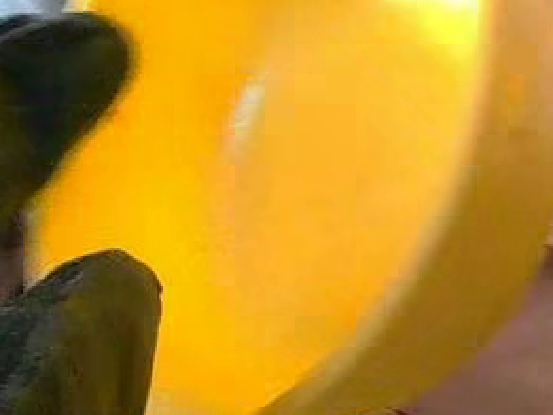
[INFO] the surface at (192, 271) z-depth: 18 cm
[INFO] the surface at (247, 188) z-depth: 19 cm
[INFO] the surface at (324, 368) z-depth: 10 cm
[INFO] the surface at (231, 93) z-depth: 19 cm
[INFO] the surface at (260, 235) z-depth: 18 cm
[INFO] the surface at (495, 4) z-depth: 9 cm
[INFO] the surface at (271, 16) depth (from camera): 19 cm
